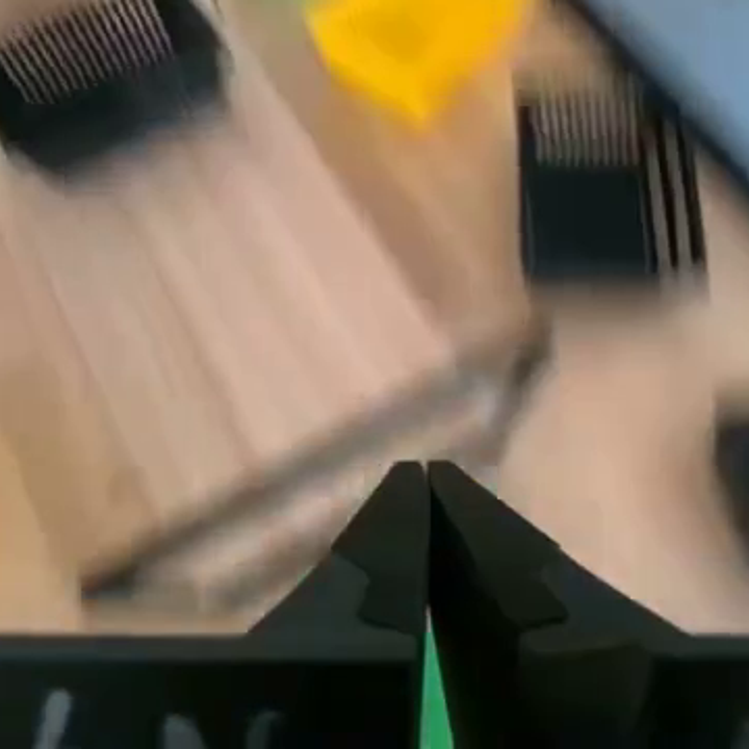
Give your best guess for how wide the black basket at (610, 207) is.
12.1 cm
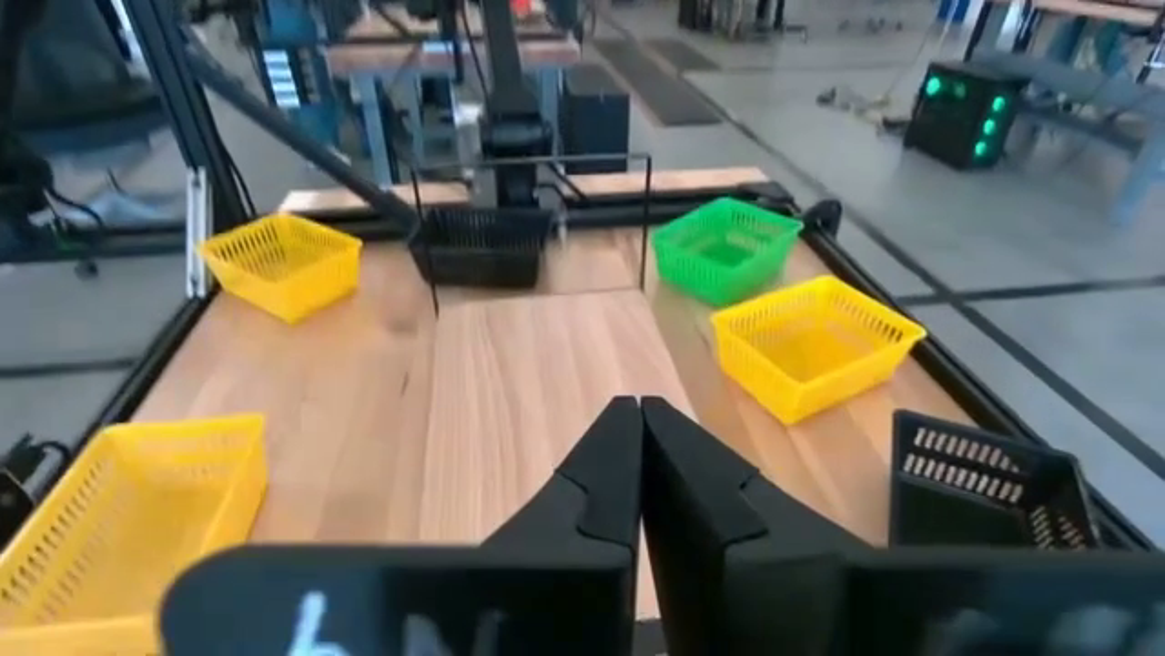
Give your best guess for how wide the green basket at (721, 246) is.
13.6 cm
